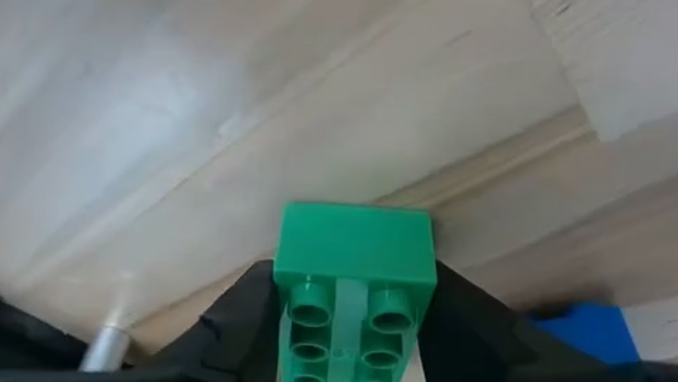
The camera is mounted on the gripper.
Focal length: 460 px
| distance camera to the point at x=262, y=321 (centimetres) | 7.5 |
| deeper object, the point at x=279, y=212 vs the point at x=79, y=37 | point at x=279, y=212 |
| dist the point at x=262, y=321 to the point at x=385, y=84 (centimetres) | 4.6 |
| the point at x=385, y=84 camera distance (centimetres) | 8.1 |
| depth to the point at x=631, y=156 (centimetres) | 8.8 |
| the point at x=469, y=347 z-depth (centimetres) | 7.3 |
| the point at x=71, y=120 distance from viewpoint (centimetres) | 9.0 |
